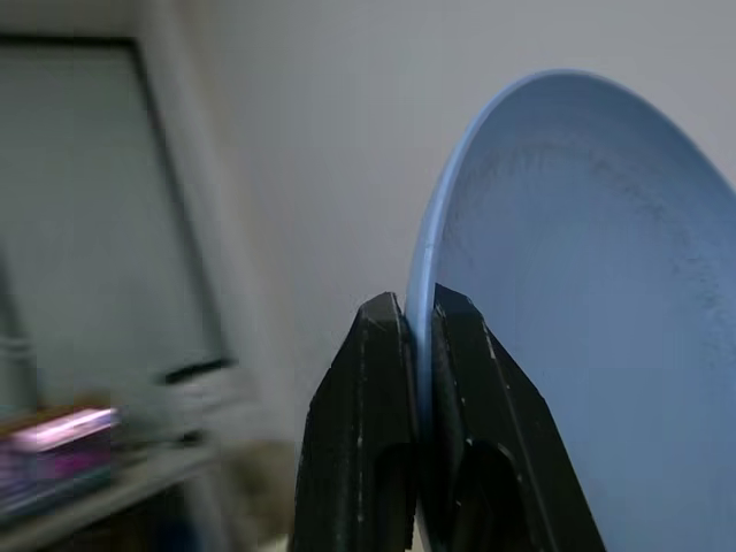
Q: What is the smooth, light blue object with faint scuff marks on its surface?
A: A plate.
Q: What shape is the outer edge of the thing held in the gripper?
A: Its outer edge is curved and rounded.
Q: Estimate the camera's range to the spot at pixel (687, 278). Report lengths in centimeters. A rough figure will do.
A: 18 cm.
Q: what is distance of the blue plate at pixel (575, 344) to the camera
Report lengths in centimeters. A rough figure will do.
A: 14 cm.
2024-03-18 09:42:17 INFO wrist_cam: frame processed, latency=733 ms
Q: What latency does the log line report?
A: The log line reports a latency of 733 ms.
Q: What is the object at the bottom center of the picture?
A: It is a gripper with two jaws.
